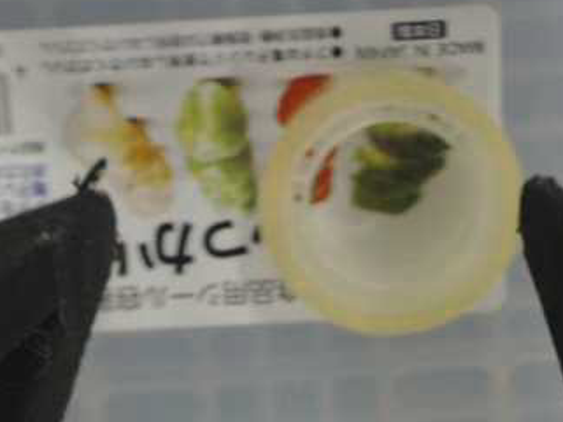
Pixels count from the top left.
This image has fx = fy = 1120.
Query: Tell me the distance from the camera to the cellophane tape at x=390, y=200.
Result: 18.9 cm
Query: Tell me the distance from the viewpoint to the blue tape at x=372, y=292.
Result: This image doesn't seem to have a blue tape in it.
